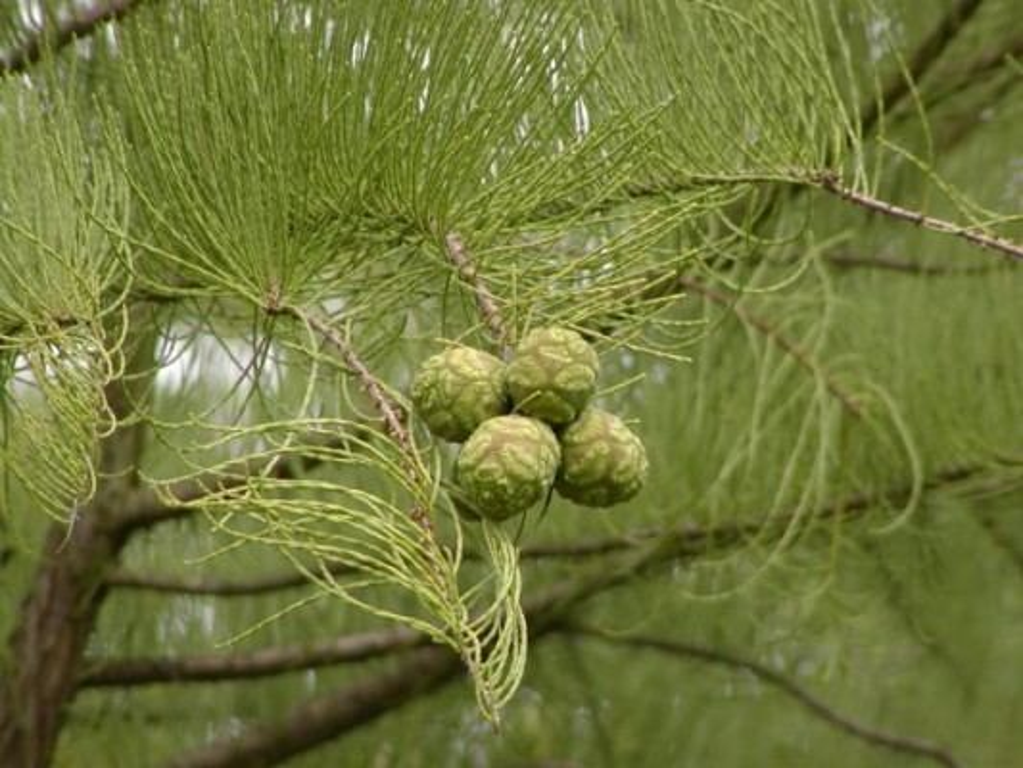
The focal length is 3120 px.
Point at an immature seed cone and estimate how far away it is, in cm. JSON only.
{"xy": [507, 465], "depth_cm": 73.8}
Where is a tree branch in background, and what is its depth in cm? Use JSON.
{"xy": [561, 550], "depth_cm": 128.7}
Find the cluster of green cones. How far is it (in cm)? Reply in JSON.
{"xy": [528, 427], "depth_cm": 74.8}
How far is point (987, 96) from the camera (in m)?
1.37
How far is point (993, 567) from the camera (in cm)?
136.8
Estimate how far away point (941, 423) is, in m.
1.23
